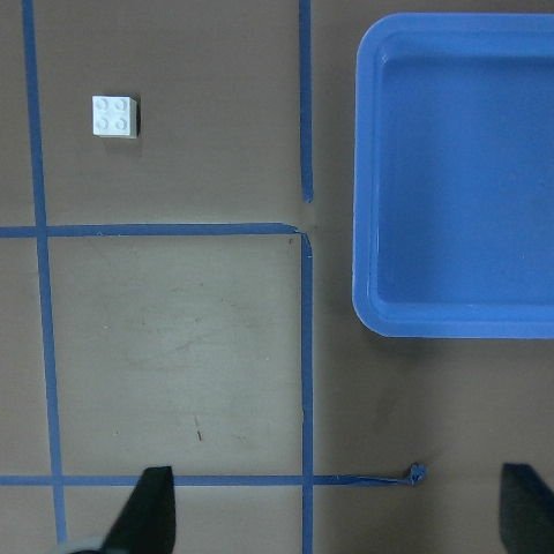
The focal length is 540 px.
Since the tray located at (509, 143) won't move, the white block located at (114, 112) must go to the right in the image to meet it.
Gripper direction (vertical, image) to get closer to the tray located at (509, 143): up.
